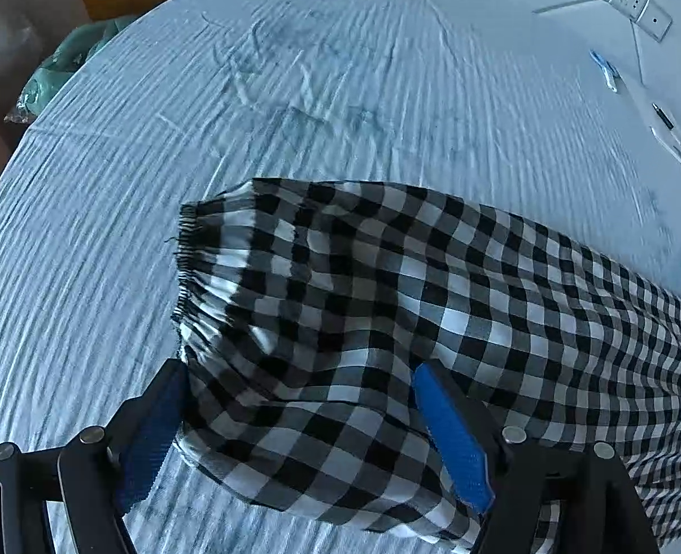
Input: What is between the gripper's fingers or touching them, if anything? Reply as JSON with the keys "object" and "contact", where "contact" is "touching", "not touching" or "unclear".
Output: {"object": "fabric with a gathered edge", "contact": "unclear"}
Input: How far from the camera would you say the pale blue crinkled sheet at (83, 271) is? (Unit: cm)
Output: 17.2 cm.
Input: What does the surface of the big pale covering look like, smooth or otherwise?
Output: Wrinkled, with many fine creases
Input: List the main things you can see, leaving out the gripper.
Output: Patterned cloth, pale sheet, green plastic bag, pen-like items, white electrical socket
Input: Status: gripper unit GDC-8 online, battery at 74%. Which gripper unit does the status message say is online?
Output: GDC-8
